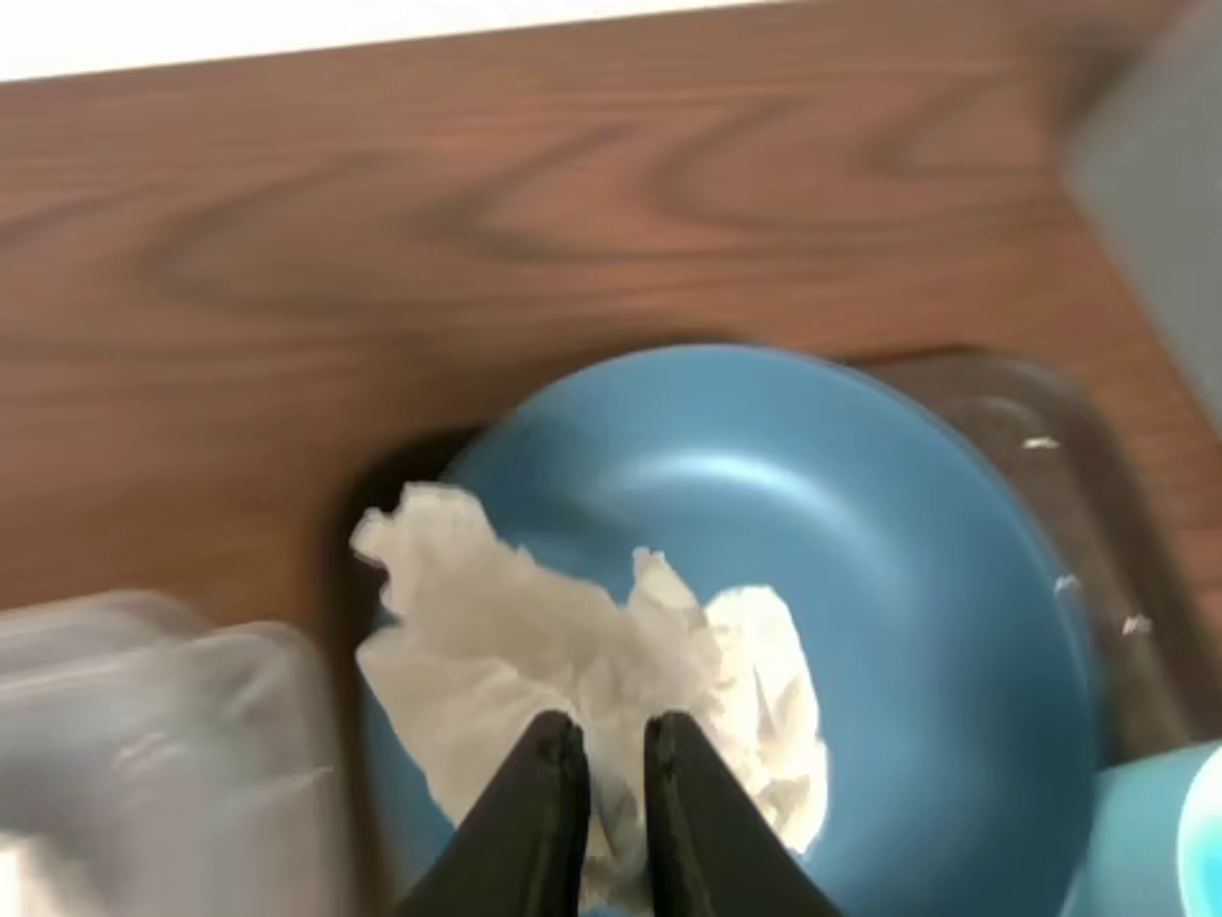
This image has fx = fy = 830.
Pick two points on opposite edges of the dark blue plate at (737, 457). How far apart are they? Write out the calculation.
Physical size ~ 18.7 cm
Edge pixels: (616, 359), (1075, 864)
Apparent size = sqrt((1075 - 616)**2 + (864 - 359)**2) = 682 px
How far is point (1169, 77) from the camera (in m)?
0.337
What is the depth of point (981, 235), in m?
0.369
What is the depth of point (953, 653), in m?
0.256
